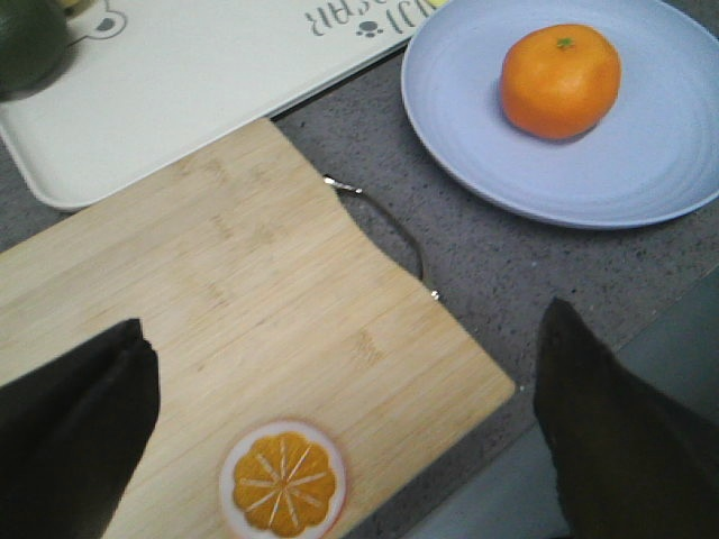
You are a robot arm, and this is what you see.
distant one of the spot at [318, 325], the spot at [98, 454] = The spot at [318, 325]
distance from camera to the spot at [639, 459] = 8cm
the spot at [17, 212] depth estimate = 36cm
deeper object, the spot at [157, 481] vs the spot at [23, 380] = The spot at [157, 481]
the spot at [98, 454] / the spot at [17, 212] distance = 33cm
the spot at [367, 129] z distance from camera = 39cm
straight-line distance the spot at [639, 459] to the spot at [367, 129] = 33cm
